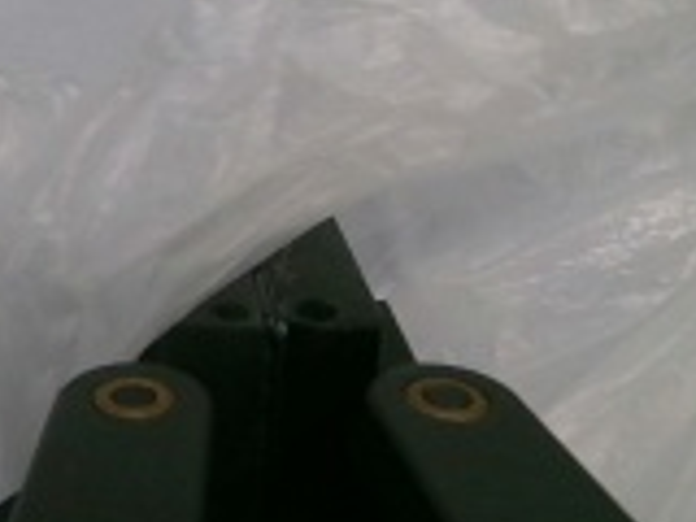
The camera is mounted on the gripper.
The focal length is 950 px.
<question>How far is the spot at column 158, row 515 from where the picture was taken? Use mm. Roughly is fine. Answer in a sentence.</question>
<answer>Looking through the camera, the spot at column 158, row 515 is about 61 mm away.</answer>
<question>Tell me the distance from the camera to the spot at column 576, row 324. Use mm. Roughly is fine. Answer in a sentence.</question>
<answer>The range from the camera to the spot at column 576, row 324 is 113 mm.</answer>
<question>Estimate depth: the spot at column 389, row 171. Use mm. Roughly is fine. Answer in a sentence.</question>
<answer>The spot at column 389, row 171 lies at roughly 104 mm from the camera.</answer>
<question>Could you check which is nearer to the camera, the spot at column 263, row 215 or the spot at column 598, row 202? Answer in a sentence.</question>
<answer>Looking at the spot at column 263, row 215 and the spot at column 598, row 202, the camera sits closer to the spot at column 263, row 215.</answer>
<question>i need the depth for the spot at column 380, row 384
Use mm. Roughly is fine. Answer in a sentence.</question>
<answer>Looking through the camera, the spot at column 380, row 384 is about 78 mm away.</answer>
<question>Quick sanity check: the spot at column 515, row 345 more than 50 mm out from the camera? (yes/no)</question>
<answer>yes</answer>
